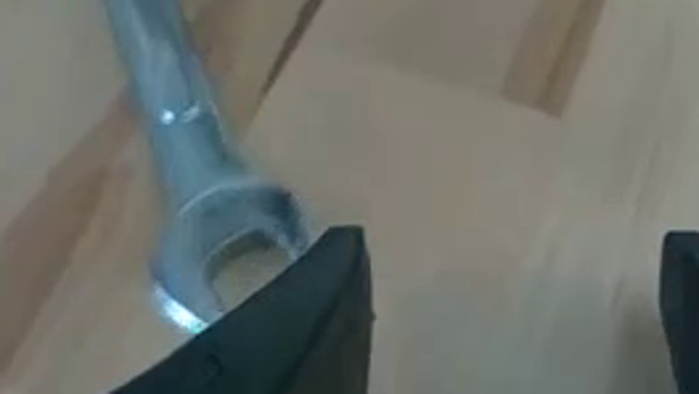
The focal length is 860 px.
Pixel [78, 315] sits 11.8 cm from the camera.
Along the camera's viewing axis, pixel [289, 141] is 12.8 cm out.
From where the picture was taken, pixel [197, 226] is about 12.1 cm away.
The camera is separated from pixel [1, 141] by 13.1 cm.
